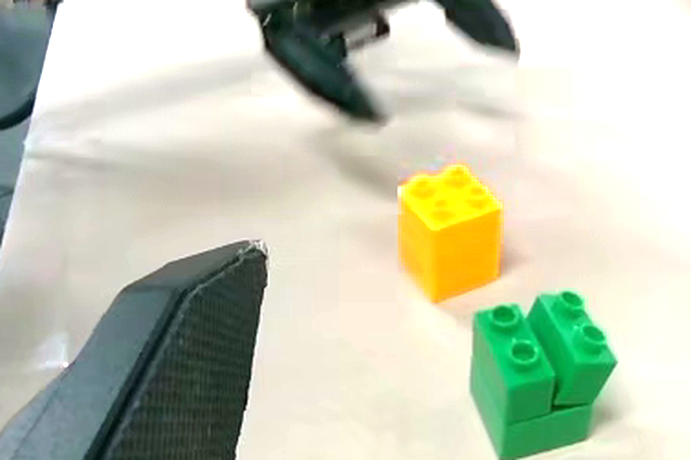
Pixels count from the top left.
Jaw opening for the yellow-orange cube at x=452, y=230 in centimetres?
4.1 cm.

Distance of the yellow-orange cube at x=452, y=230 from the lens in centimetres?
26.6 cm.

